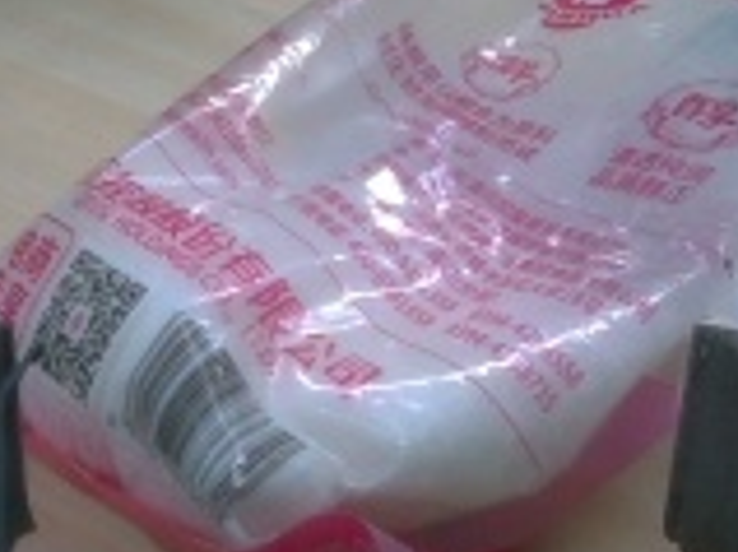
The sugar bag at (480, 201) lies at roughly 180 mm from the camera.
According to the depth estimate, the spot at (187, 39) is 336 mm from the camera.
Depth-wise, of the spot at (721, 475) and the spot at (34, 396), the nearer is the spot at (721, 475).
